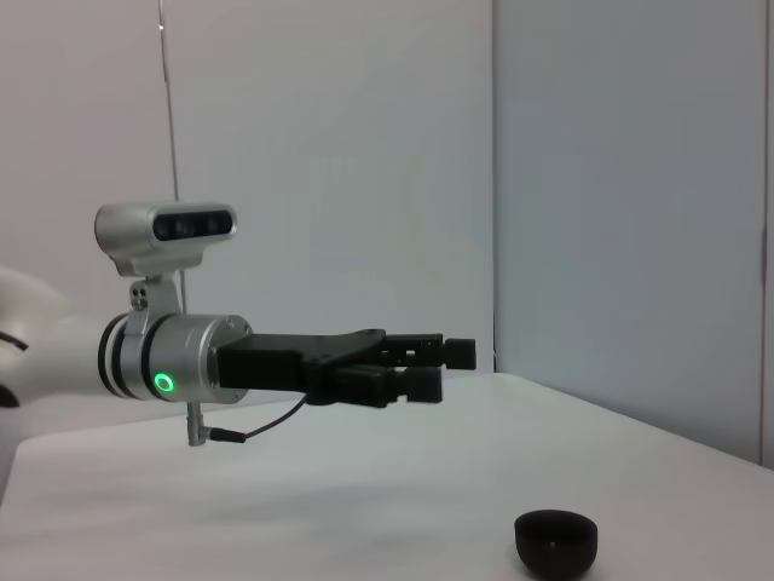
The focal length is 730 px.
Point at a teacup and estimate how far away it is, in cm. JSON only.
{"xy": [556, 540], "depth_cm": 45.2}
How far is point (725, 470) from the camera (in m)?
0.63
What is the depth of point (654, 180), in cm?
73.1
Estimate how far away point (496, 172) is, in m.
0.95
